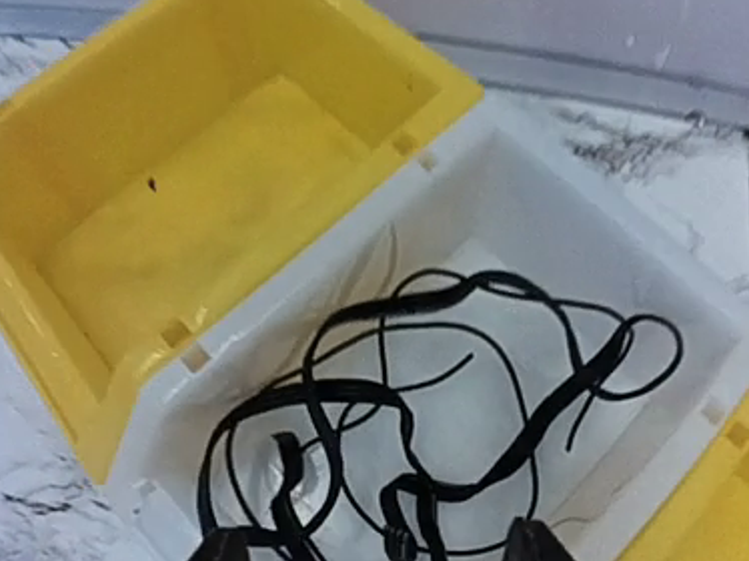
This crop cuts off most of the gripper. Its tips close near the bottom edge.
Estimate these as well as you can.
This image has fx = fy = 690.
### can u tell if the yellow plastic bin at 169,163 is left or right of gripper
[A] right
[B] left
[B] left

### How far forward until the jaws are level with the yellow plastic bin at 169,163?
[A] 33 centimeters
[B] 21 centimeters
[B] 21 centimeters

